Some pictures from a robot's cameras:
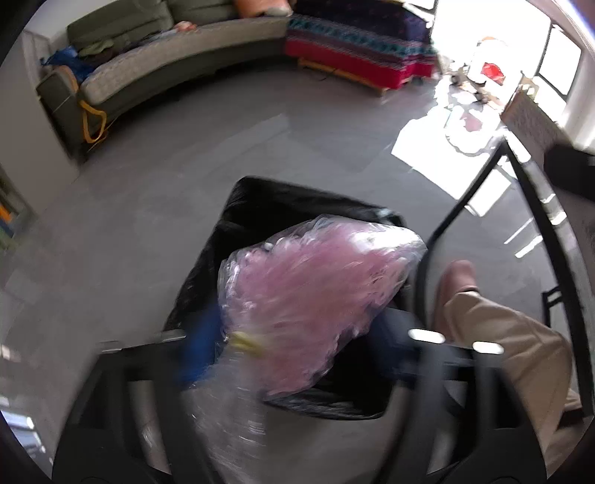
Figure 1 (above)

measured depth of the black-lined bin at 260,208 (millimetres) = 410
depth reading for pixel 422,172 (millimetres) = 808
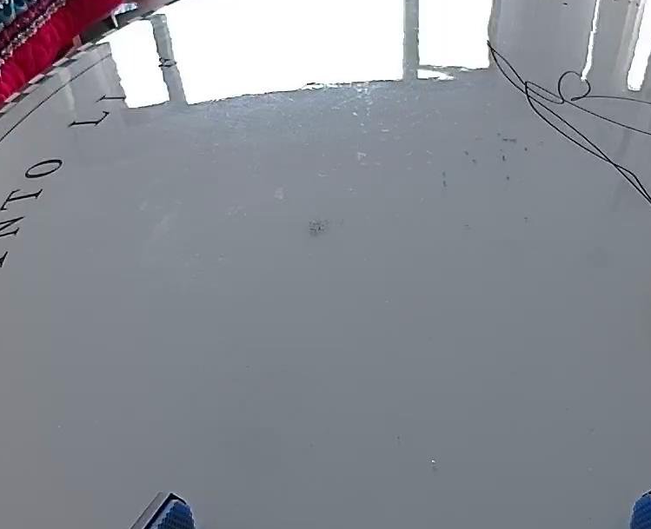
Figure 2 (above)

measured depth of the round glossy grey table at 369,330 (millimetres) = 149
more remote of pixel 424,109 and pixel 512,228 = pixel 424,109
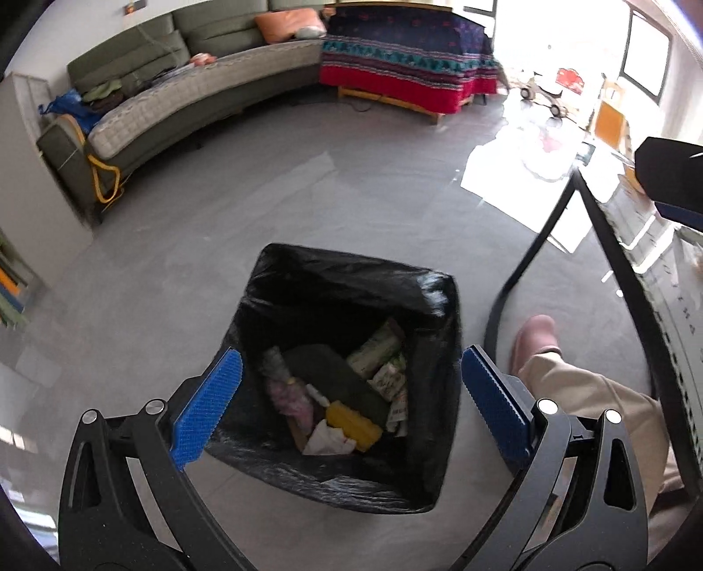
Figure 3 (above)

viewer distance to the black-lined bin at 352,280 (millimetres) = 400
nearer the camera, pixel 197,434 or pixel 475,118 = pixel 197,434
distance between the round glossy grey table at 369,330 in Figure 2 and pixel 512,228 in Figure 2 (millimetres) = 63
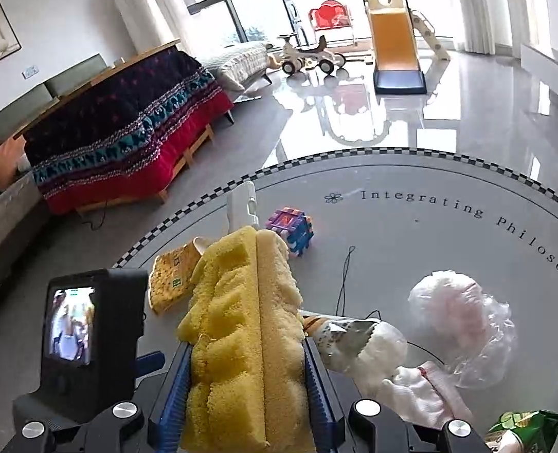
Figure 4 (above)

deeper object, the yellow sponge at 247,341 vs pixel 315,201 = pixel 315,201
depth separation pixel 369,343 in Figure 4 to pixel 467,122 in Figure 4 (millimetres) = 1197
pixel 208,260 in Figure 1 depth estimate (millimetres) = 331
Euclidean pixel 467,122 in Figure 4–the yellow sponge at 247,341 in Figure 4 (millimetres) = 1759
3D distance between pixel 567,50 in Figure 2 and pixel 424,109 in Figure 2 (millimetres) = 121
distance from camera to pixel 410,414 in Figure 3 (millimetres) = 316
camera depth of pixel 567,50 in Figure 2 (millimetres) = 278
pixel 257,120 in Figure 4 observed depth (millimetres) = 1949
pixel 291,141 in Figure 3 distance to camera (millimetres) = 1101
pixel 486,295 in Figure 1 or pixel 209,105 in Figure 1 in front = pixel 486,295 in Figure 1
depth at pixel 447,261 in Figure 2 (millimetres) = 165
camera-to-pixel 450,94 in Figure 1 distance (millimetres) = 1636
